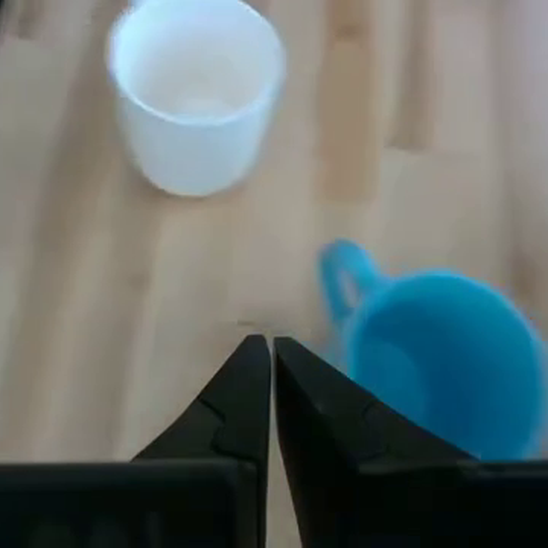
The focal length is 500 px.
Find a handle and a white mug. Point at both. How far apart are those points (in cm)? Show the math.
Handle: pixel (340, 267), depth ~ 31.2 cm
White mug: pixel (195, 47), depth ~ 28.6 cm
Difference across the image ~ 15.4 cm
Depth difference = 31.2 - 28.6 = 2.6 cm
Distance = sqrt(difference across the image**2 + depth difference**2) = sqrt(15.4**2 + 2.6**2) = 15.6 cm
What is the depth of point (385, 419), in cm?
7.0
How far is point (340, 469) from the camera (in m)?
0.066
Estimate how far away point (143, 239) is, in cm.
30.8
